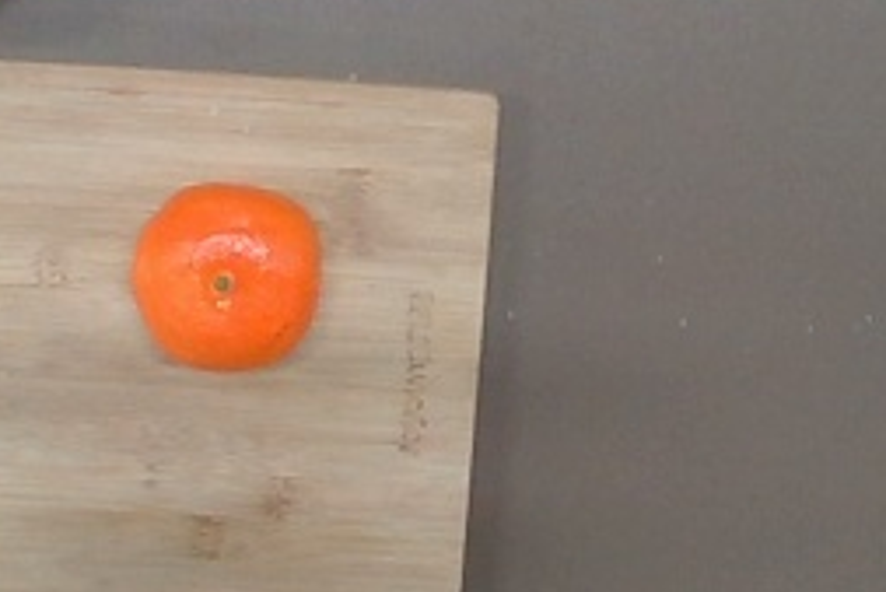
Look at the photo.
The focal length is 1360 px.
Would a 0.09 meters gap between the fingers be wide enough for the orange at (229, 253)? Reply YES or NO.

YES

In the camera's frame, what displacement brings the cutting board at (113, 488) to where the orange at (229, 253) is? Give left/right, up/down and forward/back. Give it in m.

0.053 meters right, 0.099 meters up and 0.064 meters back

